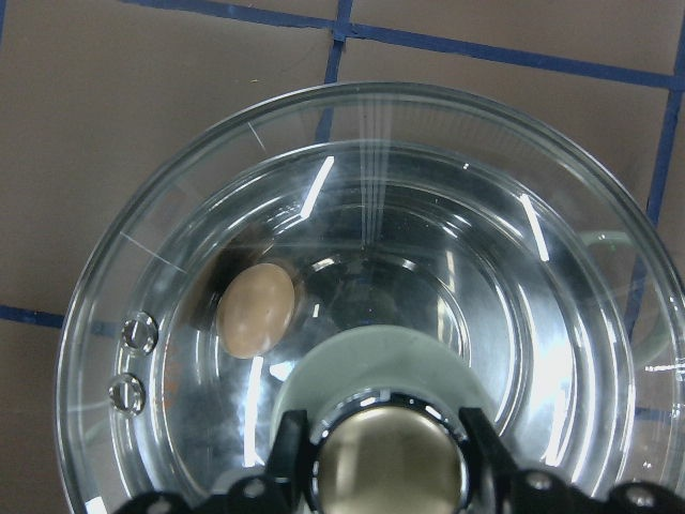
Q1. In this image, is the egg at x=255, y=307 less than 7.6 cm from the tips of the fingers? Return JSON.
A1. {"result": false}

